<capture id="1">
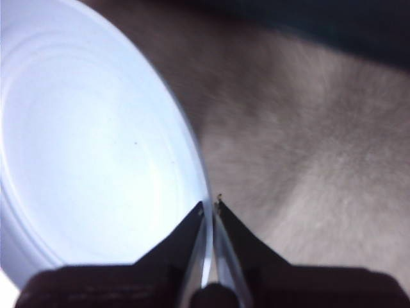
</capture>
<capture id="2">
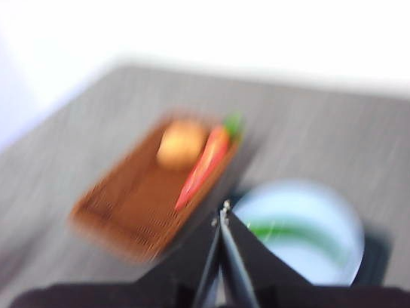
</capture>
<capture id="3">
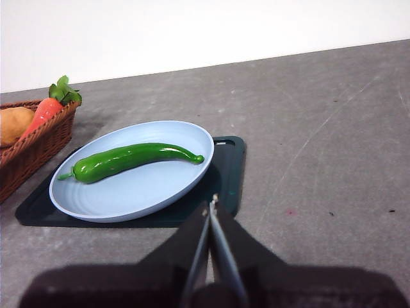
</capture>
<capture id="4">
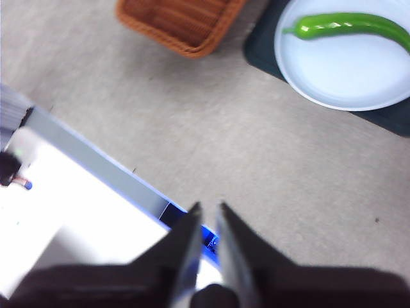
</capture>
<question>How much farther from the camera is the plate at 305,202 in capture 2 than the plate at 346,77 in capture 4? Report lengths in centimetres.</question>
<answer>16.1 centimeters.</answer>
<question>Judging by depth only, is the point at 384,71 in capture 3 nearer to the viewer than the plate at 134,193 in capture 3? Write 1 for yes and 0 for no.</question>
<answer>0</answer>
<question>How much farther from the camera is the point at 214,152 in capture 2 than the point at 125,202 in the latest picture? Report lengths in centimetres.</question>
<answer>14.0 centimeters.</answer>
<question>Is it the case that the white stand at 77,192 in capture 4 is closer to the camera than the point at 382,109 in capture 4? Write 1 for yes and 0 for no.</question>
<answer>0</answer>
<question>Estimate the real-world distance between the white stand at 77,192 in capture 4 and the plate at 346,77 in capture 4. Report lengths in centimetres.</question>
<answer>45.0 centimeters.</answer>
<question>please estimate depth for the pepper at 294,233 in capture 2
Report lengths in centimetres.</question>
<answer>51.4 centimeters.</answer>
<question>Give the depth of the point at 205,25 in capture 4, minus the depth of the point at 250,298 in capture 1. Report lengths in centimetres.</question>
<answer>40.1 centimeters.</answer>
